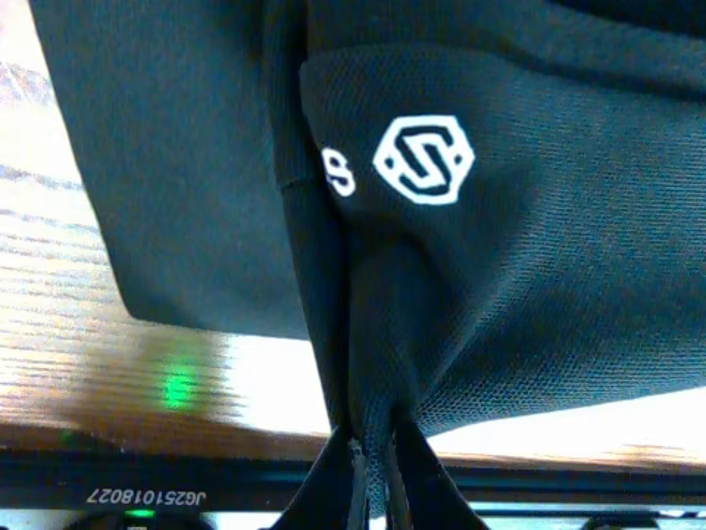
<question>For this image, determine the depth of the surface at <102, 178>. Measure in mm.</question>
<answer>149 millimetres</answer>
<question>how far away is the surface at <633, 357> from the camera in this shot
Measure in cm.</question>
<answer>15.1 centimetres</answer>
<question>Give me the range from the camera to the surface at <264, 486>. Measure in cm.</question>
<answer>21.8 centimetres</answer>
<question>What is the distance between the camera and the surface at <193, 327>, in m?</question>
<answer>0.183 metres</answer>
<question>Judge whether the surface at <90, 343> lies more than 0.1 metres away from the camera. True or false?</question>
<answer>true</answer>
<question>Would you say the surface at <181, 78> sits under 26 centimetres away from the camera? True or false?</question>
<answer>true</answer>
